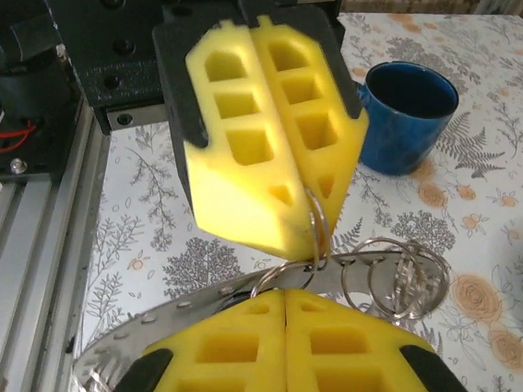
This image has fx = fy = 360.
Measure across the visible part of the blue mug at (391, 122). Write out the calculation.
Physical size ~ 11.5 cm
Edge pixels: (366, 165), (425, 67)
Apparent size = sqrt((425 - 366)**2 + (165 - 67)**2) = 114 px
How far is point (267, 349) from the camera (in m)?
0.063
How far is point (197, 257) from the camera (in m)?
0.298
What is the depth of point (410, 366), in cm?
5.7
